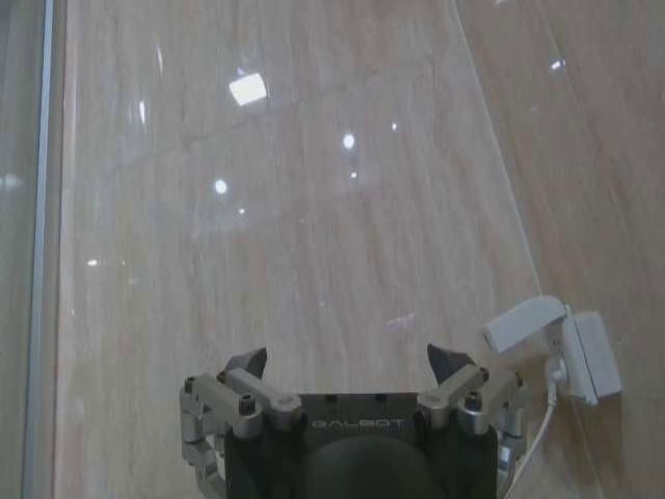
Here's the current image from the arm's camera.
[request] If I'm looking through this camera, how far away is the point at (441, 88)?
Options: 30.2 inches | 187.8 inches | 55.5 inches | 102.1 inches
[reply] 30.2 inches
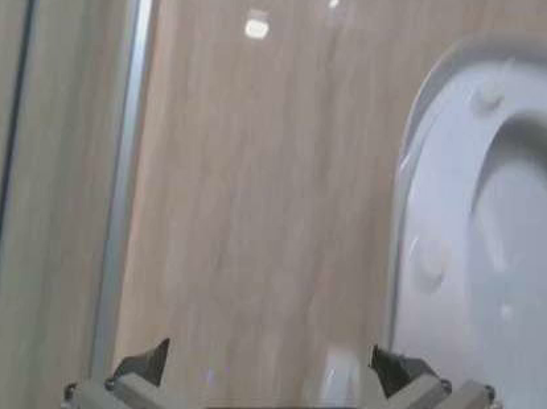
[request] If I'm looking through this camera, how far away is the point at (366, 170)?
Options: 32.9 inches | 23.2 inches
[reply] 32.9 inches
